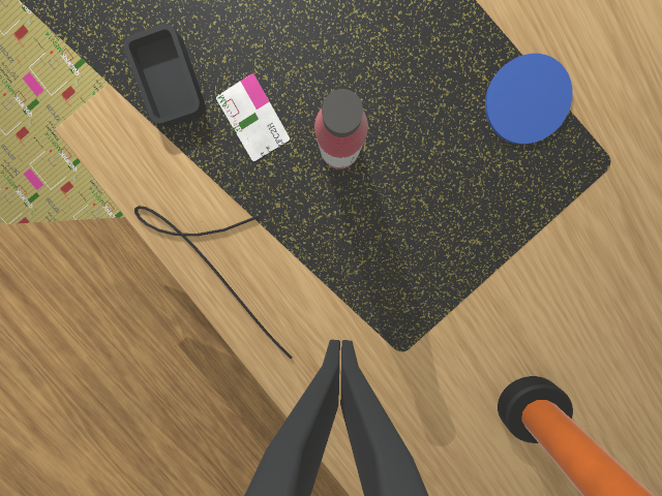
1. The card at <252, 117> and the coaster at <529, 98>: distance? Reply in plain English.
The direct distance between the card at <252, 117> and the coaster at <529, 98> works out to 32 centimetres.
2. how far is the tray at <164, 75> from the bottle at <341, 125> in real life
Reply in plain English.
The actual distance between the bottle at <341, 125> and the tray at <164, 75> is close to 26 centimetres.
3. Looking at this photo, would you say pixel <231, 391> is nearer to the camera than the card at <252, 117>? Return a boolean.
false
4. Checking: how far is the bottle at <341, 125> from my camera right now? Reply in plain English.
Measured from the camera, the bottle at <341, 125> is 19 centimetres away.
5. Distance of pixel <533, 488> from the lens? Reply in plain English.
The picture puts pixel <533, 488> at a depth of 40 centimetres.
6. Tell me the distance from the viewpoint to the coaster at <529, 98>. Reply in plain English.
Seen from the camera, the coaster at <529, 98> lies at a depth of 31 centimetres.
